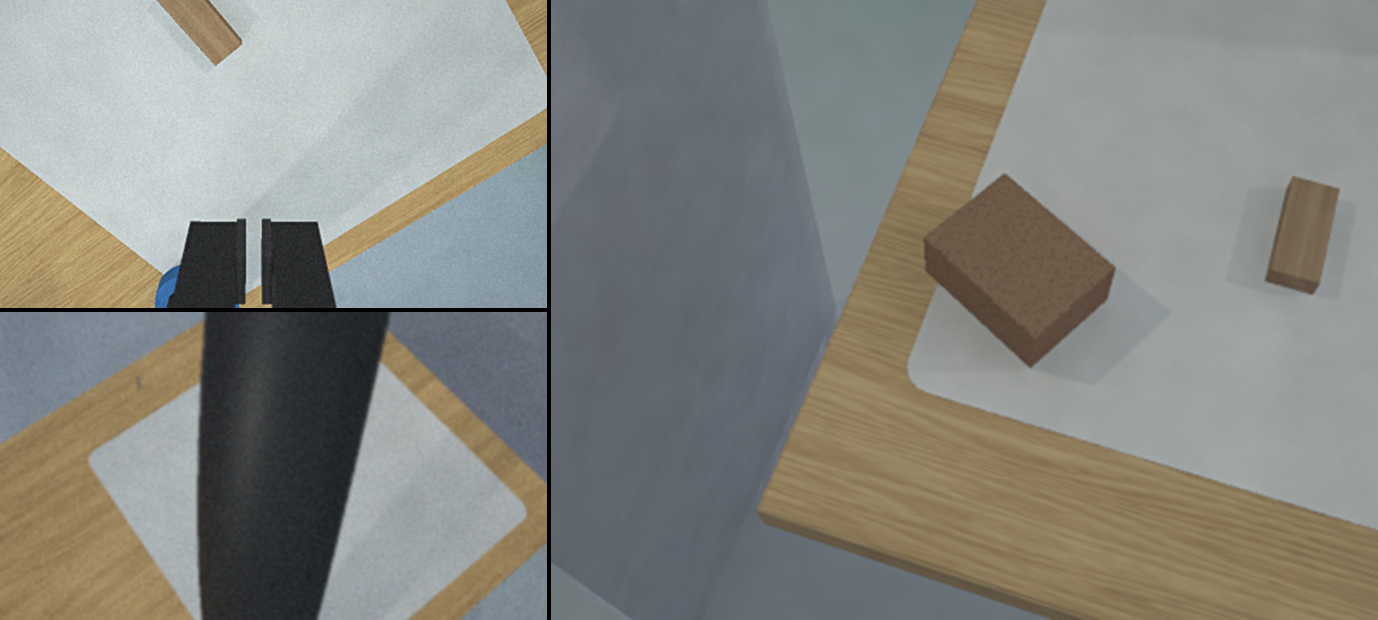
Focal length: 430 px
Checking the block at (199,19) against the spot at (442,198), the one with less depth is the block at (199,19).
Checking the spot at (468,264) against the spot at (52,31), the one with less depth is the spot at (52,31).
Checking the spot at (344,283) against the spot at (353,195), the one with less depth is the spot at (353,195).
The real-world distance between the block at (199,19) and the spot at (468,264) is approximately 1786 mm.
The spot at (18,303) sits 472 mm from the camera.
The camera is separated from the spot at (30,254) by 439 mm.
